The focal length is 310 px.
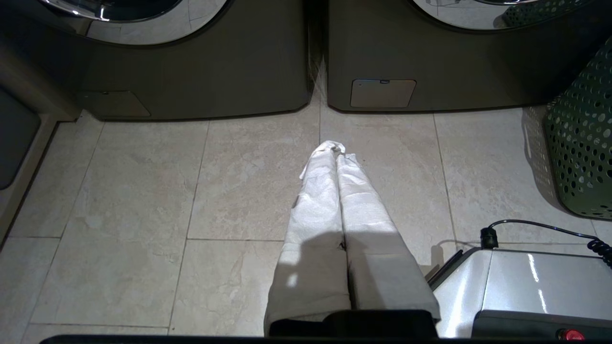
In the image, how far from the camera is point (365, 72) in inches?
31.51

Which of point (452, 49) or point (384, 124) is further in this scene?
point (384, 124)

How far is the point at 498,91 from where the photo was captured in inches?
33.91

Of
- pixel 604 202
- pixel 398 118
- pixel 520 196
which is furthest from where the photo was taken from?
pixel 398 118

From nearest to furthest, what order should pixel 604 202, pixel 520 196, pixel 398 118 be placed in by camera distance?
pixel 604 202 < pixel 520 196 < pixel 398 118

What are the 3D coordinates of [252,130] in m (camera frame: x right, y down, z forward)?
(-0.160, -0.141, 0.962)

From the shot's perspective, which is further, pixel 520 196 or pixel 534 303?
pixel 520 196

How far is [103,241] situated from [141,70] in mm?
473

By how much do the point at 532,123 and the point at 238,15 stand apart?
2.854 ft

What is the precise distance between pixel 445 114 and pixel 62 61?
1037 mm

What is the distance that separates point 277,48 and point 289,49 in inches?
1.24

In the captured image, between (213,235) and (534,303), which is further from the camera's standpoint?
(213,235)

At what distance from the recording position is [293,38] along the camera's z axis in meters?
0.734

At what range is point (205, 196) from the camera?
88.1 centimetres

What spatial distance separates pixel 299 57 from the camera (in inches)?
31.48

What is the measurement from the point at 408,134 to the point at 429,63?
221 millimetres

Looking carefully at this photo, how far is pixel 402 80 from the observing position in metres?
0.815

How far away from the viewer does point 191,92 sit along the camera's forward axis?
2.800 ft

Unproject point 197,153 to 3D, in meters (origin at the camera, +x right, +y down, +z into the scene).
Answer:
(-0.322, -0.070, 0.940)

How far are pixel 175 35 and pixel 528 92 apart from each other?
932 millimetres

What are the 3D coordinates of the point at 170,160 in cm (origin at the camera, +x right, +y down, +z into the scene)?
(-40.3, -4.7, 93.7)

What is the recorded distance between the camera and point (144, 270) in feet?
2.657

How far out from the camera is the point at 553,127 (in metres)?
0.840
